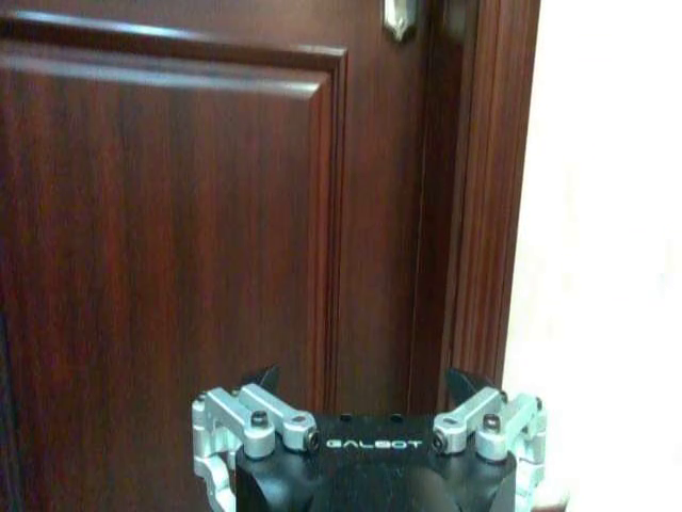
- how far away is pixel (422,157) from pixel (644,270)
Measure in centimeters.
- 32.5 cm.
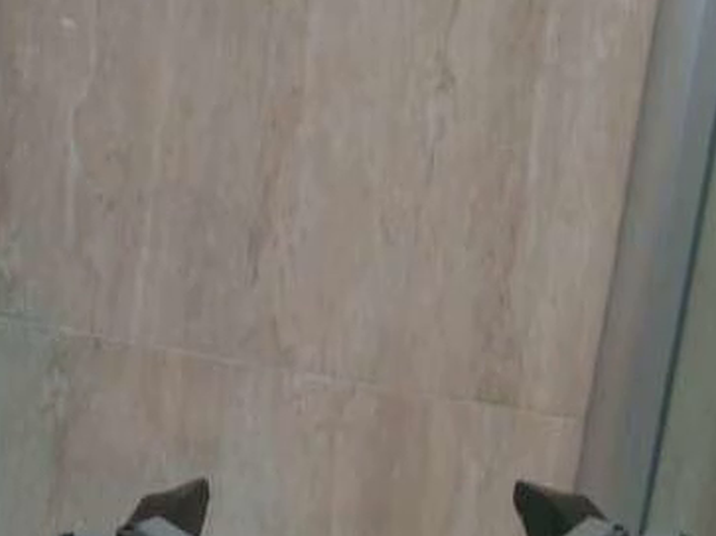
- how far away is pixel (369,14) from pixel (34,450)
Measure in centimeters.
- 29.7 cm.
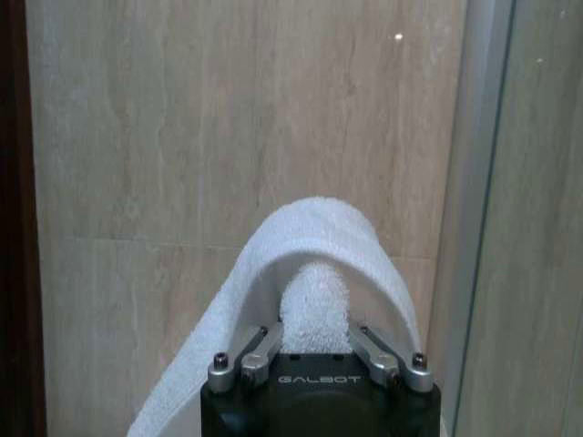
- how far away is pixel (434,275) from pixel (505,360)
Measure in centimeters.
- 15.4 cm.
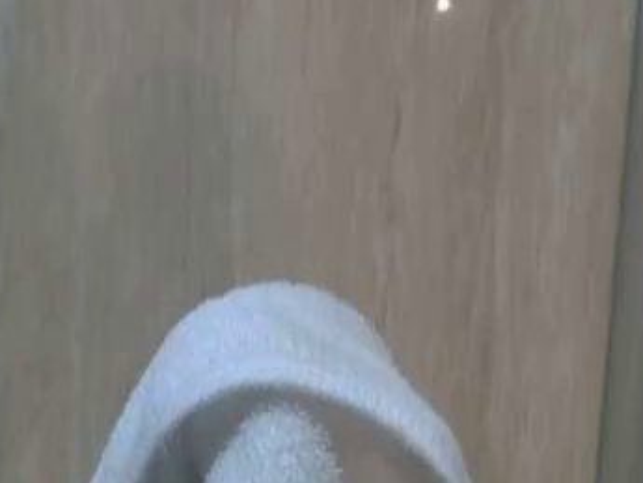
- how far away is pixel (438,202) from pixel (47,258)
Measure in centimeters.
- 22.6 cm.
